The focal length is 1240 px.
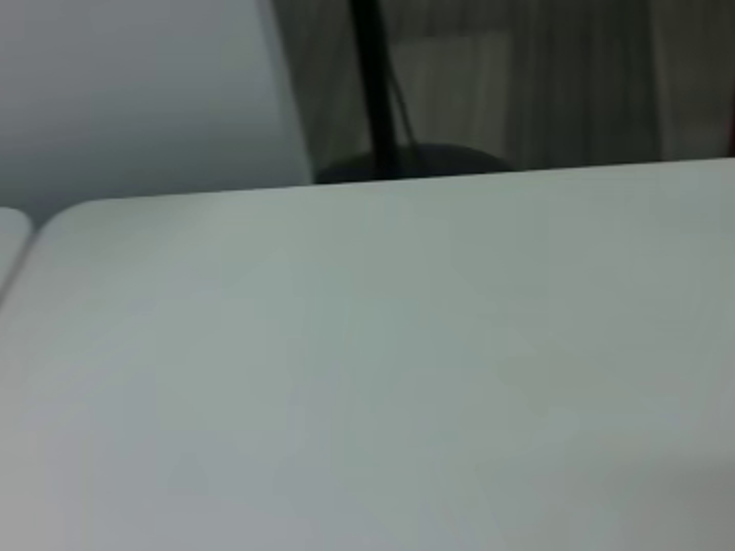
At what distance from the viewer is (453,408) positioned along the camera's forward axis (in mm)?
536

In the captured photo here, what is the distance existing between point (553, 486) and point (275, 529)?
0.365 ft

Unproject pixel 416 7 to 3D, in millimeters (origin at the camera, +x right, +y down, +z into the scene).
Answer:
(76, -420, 1962)

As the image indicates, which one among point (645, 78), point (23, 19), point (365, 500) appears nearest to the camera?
point (365, 500)

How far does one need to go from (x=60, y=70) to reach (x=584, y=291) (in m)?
0.31

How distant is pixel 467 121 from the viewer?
5.532 feet

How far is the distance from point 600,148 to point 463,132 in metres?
0.18

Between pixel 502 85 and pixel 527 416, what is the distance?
126.7 centimetres

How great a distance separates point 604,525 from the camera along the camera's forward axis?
0.48 meters

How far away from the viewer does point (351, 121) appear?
168.8 centimetres

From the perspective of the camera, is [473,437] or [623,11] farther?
[623,11]

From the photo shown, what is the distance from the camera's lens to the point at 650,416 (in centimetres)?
51.4

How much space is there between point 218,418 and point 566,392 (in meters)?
0.15

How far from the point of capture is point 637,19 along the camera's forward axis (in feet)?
5.94

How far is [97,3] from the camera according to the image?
65.4 cm

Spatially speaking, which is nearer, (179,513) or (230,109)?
(179,513)

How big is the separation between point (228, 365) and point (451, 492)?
0.14 m

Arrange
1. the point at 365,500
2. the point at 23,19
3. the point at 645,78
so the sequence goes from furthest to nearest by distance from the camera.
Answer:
the point at 645,78 → the point at 23,19 → the point at 365,500

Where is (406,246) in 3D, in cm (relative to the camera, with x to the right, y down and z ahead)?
(1.9, -1.4, 62.6)

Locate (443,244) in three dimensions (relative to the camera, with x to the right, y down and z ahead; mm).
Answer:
(37, -15, 623)

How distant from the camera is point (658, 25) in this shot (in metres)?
1.79

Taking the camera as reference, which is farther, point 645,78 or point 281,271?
point 645,78

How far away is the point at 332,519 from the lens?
1.640 feet
